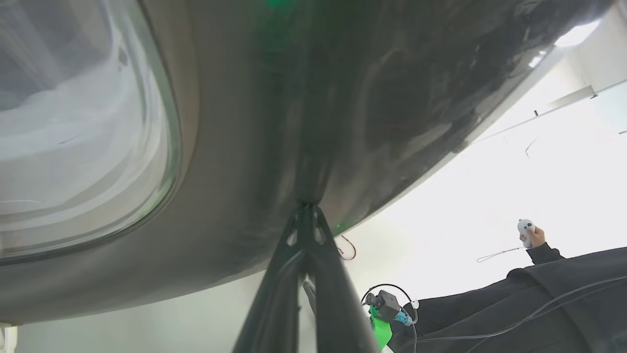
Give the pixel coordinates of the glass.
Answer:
(73, 123)

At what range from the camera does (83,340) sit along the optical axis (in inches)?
15.85

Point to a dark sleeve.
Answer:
(538, 294)

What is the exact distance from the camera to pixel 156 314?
53.3 cm
